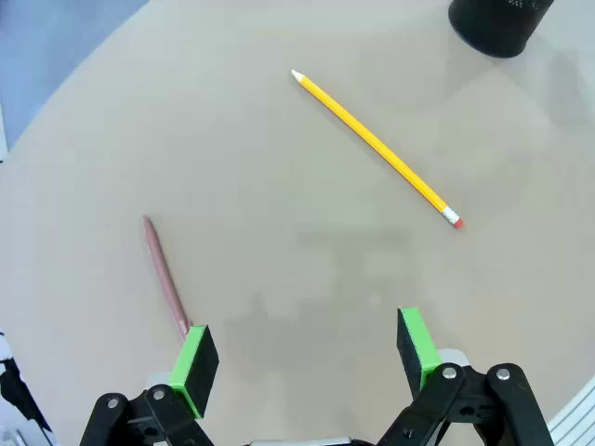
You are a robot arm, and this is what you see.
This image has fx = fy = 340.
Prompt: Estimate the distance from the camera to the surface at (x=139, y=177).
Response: About 285 mm.

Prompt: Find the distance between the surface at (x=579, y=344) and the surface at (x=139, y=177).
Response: About 424 mm.

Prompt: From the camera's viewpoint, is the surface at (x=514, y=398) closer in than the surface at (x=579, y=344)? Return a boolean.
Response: True

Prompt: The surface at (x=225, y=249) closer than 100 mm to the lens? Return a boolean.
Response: False

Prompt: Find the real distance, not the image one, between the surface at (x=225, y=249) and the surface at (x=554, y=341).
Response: About 286 mm.

